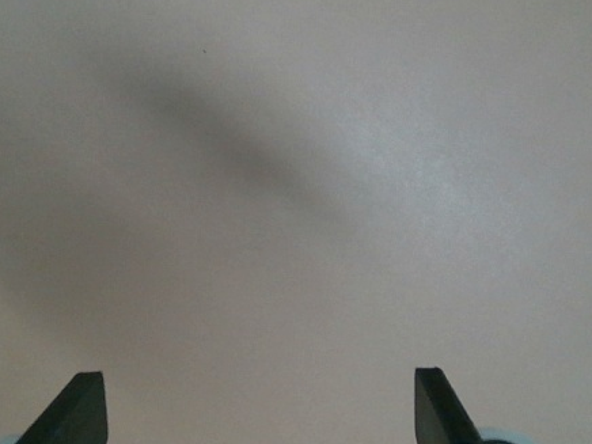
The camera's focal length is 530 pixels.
1. So how far away from us is pixel (484, 117) in this picture in inches? Leave out the unit.
18.3
2. How far does the camera sit from pixel (321, 299) in inches? Leave out the unit.
19.8
3. For this image, determine the depth of pixel (494, 235). Use inches. Leave out the unit.
19.0
4. how far is it pixel (321, 299) to pixel (545, 80)
Use inches. Leave out the unit.
11.2
5. Camera distance of pixel (545, 80) in inches? Leave out the unit.
18.0
6. I want to know how far pixel (367, 74) is from the camera. Use inches. Leave out the unit.
18.3
